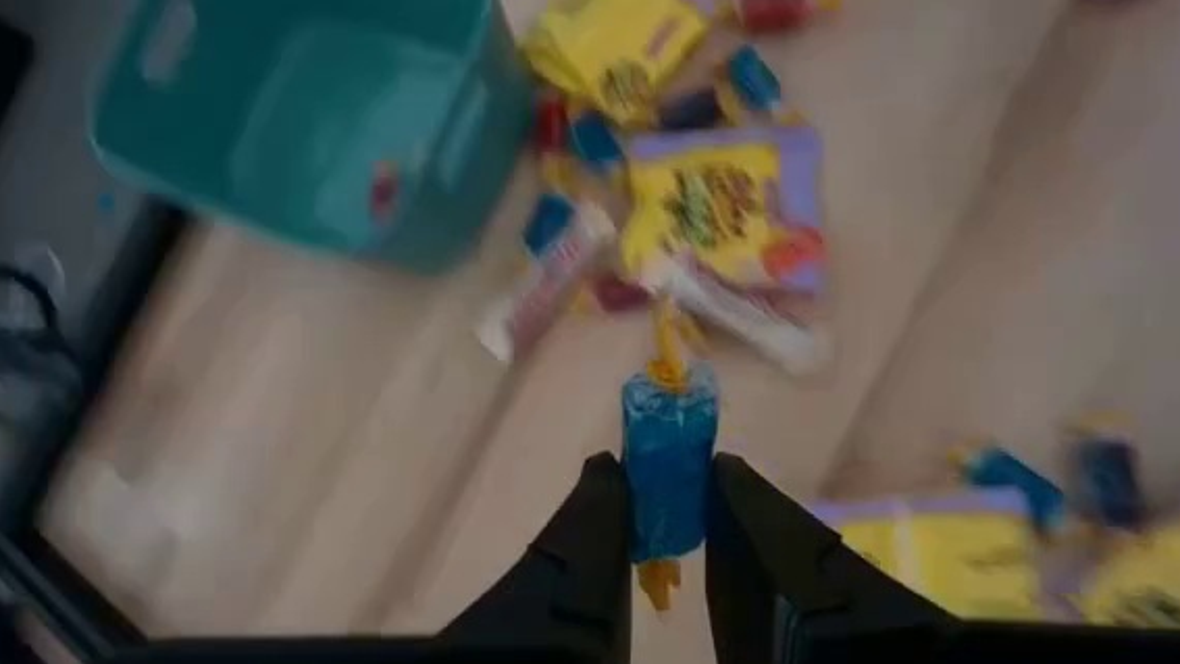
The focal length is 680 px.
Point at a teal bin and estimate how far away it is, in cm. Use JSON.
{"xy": [281, 98], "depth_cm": 39.1}
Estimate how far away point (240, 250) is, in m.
0.39
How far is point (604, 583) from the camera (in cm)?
6.7
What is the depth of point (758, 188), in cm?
28.4
